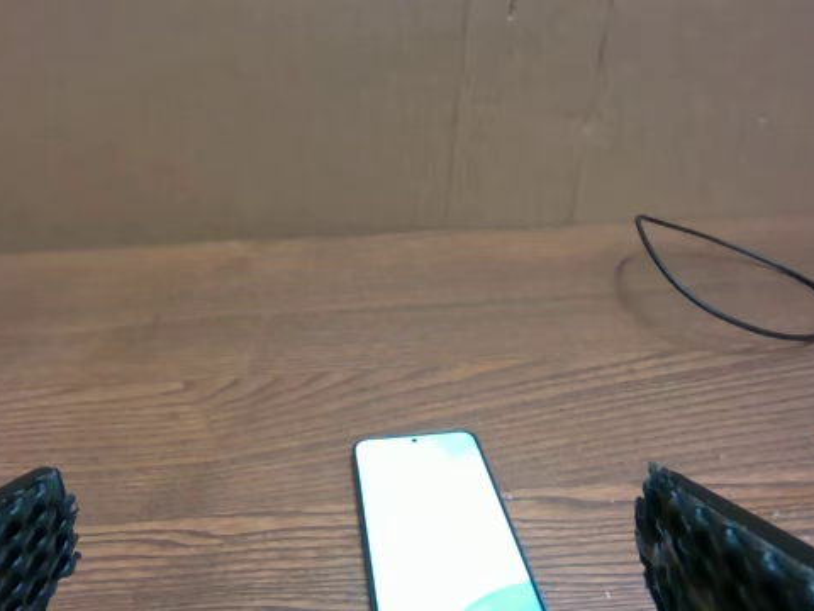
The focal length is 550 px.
Question: how far up or down should you move the gripper, in its own frame, to line up on the phone?
Answer: down by 6.0 inches

Question: do i go right to grab the phone? Answer yes or no.
Answer: yes

Question: how far is the phone in front of gripper along the direction its pointing
Answer: 4.4 inches

